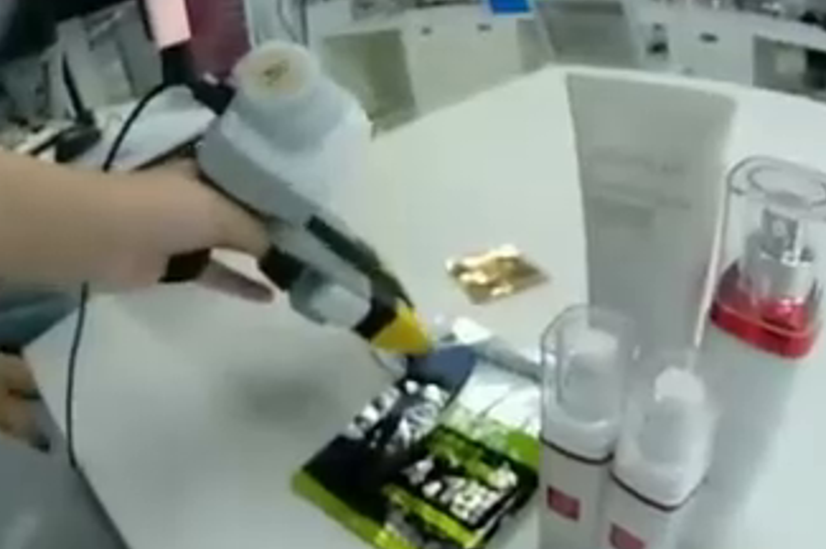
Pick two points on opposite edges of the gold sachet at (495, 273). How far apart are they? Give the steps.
Actual size ≈ 6.7 cm
Opposite edges: (456, 283), (535, 264)
Size in pixels = sqrt((535 - 456)^2 + (283 - 264)^2) = 81 px
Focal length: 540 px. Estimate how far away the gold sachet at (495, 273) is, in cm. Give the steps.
Distance = focal length * actual size / size in pixels = 540 * 6.7 / 81 = 44.7 cm
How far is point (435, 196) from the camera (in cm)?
56.7
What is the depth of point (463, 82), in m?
2.591
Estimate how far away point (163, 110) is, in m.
0.755
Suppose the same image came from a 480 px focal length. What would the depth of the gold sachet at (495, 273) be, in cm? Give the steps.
Distance = focal length * actual size / size in pixels = 480 * 6.7 / 81 = 39.7 cm
